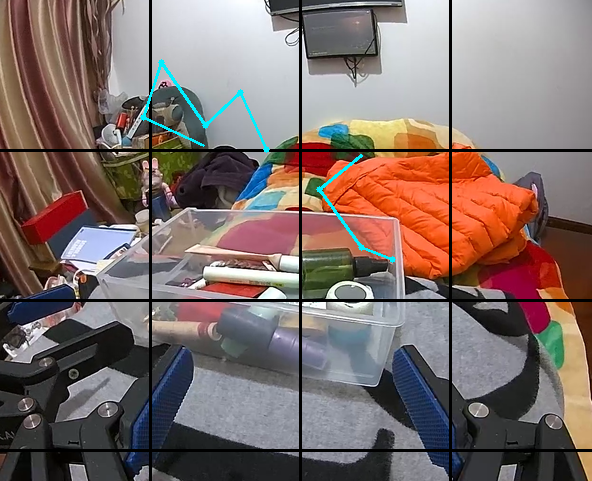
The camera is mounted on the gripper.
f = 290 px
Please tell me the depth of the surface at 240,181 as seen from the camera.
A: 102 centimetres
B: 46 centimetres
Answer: A
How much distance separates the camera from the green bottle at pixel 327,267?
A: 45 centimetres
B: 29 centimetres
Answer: B
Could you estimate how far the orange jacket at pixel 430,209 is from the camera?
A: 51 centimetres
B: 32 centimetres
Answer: A
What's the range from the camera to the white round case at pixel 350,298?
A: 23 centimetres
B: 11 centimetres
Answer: A
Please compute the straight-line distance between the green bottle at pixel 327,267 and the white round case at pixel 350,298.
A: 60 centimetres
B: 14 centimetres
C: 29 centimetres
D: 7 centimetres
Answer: D
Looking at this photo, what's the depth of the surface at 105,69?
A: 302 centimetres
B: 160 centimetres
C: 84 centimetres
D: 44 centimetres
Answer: B
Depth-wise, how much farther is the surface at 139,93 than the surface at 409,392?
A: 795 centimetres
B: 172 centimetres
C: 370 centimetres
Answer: B
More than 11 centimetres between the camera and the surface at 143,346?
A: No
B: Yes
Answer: B
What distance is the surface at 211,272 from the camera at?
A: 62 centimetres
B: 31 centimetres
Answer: B
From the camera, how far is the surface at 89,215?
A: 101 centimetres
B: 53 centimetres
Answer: A
